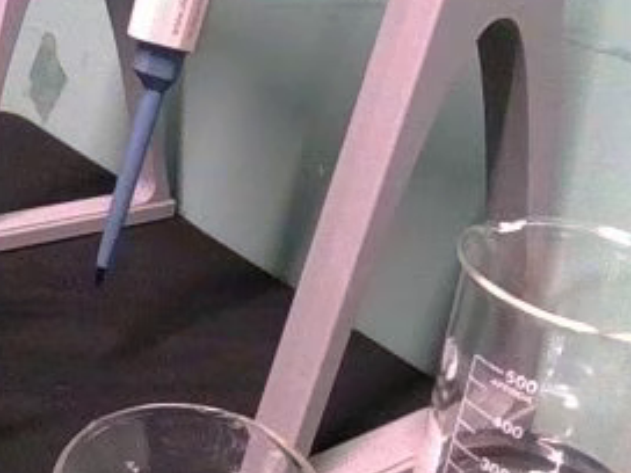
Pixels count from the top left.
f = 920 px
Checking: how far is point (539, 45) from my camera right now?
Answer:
Somewhere near 0.335 meters.
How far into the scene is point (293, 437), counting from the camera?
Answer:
I'd say 0.331 meters.
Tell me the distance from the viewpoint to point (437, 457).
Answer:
0.344 meters.
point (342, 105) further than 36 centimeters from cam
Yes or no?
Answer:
yes
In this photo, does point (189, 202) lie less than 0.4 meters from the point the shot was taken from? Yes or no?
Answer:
no
